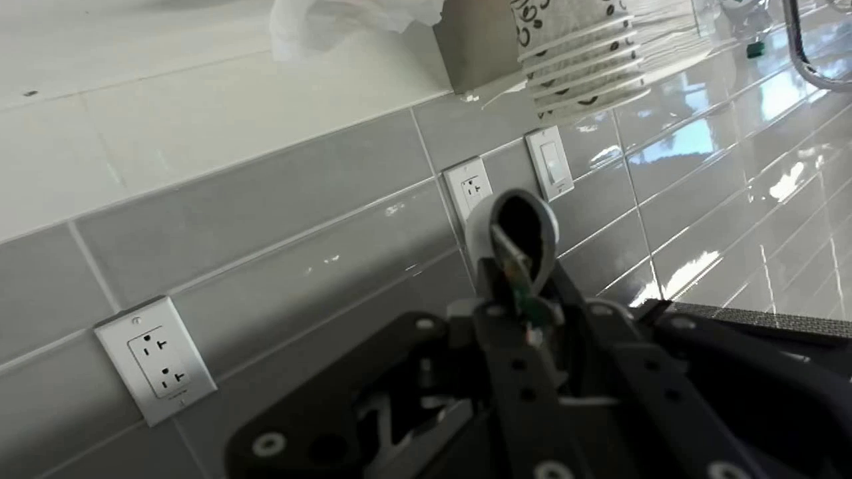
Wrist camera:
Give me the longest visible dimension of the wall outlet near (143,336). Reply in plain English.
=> My estimate is 115mm.
